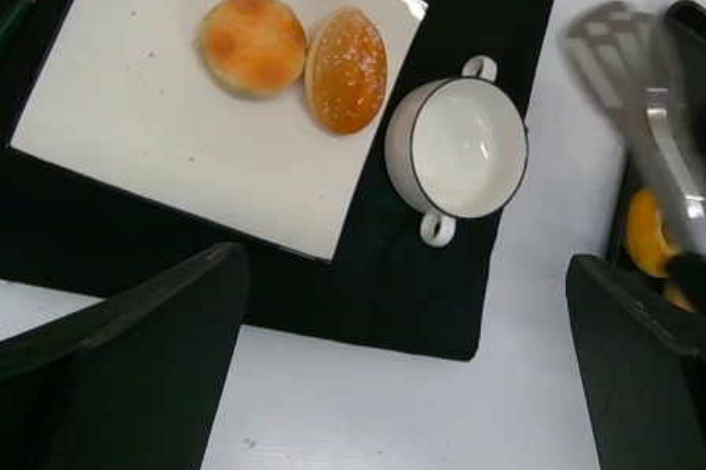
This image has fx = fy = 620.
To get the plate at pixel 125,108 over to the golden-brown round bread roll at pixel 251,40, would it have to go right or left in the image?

right

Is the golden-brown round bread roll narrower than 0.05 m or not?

no

